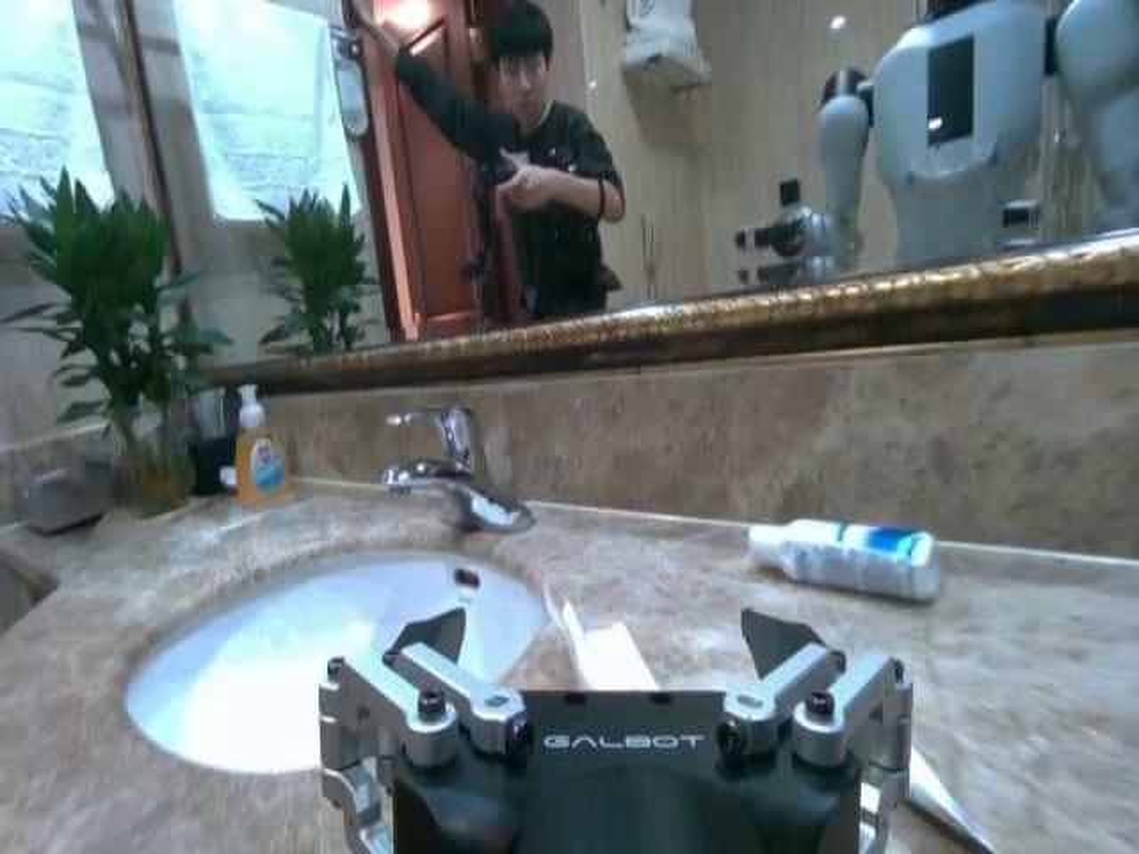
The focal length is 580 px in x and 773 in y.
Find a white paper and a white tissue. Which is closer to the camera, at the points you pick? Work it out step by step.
White paper: pixel (258, 63), depth: about 149.2 cm
White tissue: pixel (48, 132), depth: about 130.5 cm
Compare the depths: 130.5 < 149.2
Closer: white tissue
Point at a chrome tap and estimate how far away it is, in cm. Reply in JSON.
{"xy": [476, 506], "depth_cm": 70.8}
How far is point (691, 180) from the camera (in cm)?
296.7
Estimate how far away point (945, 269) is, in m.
0.456
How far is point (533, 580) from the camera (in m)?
0.587
